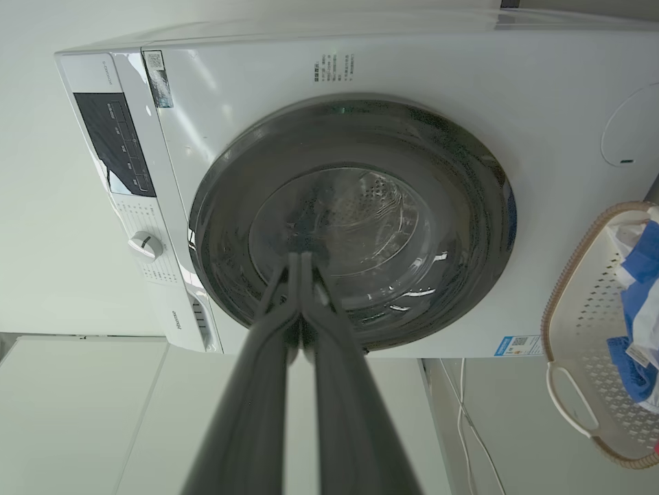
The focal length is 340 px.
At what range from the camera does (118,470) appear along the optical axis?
44.61 inches

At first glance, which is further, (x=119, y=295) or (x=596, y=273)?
(x=119, y=295)

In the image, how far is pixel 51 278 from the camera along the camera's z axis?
1.37m

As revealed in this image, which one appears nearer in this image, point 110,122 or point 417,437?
point 110,122

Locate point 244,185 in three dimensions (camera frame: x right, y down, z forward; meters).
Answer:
(-0.115, -0.083, 0.444)

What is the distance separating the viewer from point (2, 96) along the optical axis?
90.9 cm

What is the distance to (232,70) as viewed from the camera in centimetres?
38.6

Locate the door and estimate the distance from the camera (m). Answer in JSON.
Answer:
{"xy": [353, 220], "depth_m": 0.577}

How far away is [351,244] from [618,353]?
1.325ft

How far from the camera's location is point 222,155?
412mm

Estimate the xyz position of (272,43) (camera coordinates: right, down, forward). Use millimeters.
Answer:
(-65, -230, 372)

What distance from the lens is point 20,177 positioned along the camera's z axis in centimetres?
107.4

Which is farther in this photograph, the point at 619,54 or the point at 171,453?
the point at 171,453

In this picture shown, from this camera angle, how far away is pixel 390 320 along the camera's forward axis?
0.64 meters

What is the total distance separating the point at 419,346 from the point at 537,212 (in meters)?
0.35

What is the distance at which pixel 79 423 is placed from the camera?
1.25 meters

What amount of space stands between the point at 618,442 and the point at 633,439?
0.02m

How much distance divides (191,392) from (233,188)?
4.146 ft
